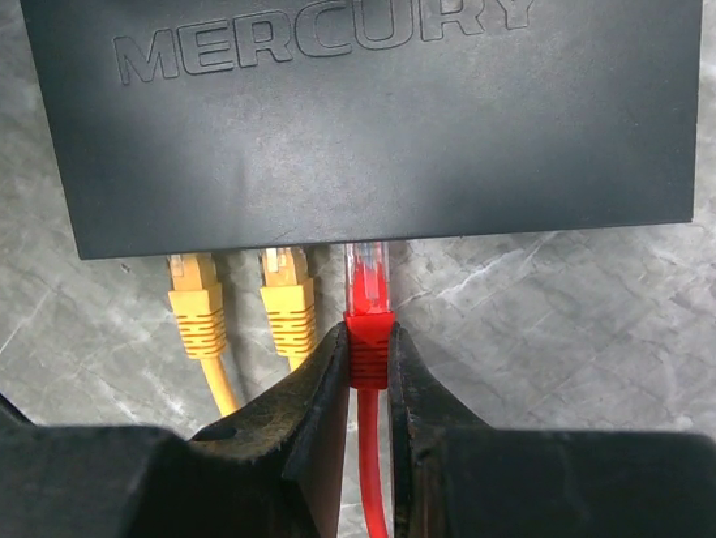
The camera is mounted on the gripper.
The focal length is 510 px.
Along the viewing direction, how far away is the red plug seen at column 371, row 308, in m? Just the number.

0.140

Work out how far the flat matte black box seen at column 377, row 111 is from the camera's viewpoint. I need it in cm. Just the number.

11.9

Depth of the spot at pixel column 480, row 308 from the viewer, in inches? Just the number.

5.9

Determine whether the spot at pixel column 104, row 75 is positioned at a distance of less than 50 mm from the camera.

Nope.

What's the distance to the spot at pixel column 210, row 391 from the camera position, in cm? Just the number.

17.9

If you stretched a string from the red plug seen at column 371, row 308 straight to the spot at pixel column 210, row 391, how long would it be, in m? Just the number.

0.074

